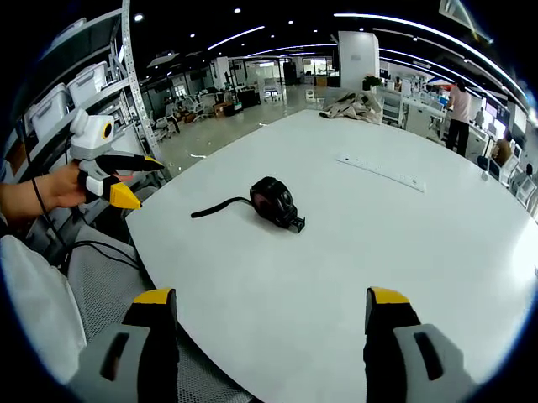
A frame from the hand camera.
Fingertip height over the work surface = 0.141 m.
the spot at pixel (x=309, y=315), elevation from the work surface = 0.000 m.
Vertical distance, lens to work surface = 0.272 m.
